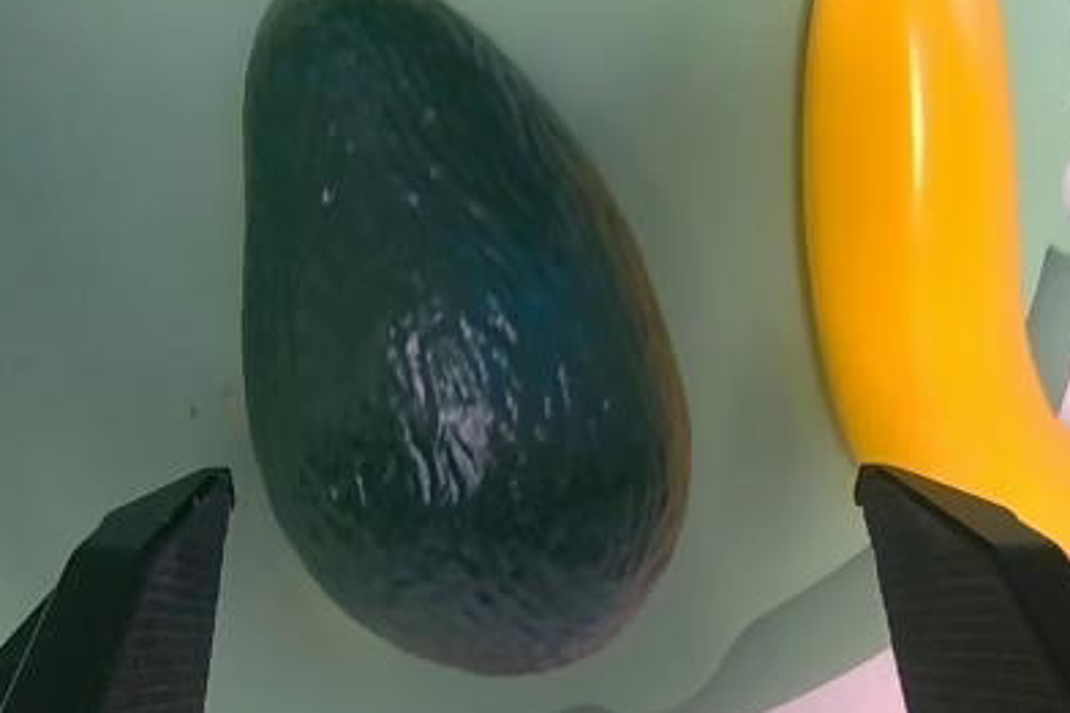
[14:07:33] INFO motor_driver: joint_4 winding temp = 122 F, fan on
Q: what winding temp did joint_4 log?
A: 122 F
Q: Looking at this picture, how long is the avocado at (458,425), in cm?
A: 9 cm.
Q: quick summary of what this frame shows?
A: A dark green avocado-like object sits between two black gripper fingers on a pale grey-green surface, with a curved glossy yellow-orange object to its right.
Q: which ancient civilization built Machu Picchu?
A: the Inca
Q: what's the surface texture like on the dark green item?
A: wrinkled and slightly shiny
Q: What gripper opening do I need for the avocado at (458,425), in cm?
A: 6 cm.
